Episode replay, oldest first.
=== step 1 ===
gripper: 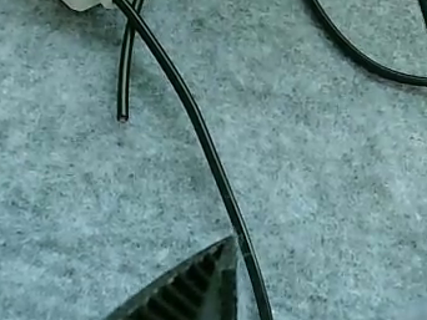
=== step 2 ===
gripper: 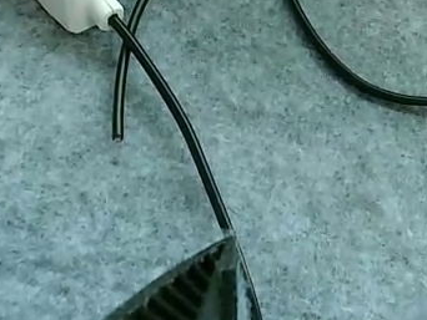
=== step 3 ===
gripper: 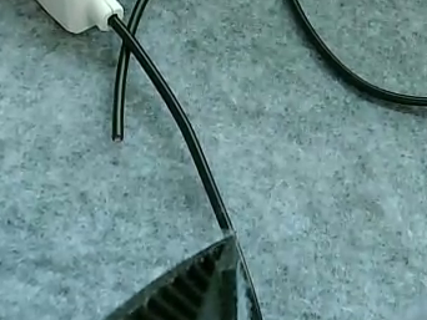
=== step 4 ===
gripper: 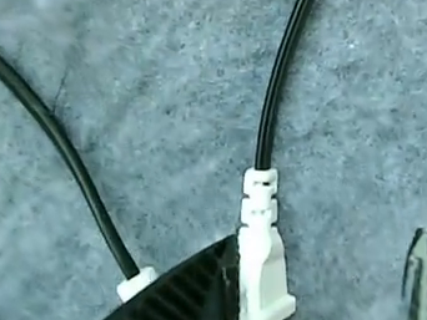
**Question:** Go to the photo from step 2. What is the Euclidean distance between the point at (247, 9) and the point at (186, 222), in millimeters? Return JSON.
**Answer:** {"estimate_mm": 91}

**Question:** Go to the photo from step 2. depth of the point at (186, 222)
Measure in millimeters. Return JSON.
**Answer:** {"estimate_mm": 184}

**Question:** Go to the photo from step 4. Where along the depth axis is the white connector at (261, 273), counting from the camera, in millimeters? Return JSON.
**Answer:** {"estimate_mm": 135}

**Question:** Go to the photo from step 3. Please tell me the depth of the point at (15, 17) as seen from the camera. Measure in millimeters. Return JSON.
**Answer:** {"estimate_mm": 201}

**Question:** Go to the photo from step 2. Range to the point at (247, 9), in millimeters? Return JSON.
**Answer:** {"estimate_mm": 222}

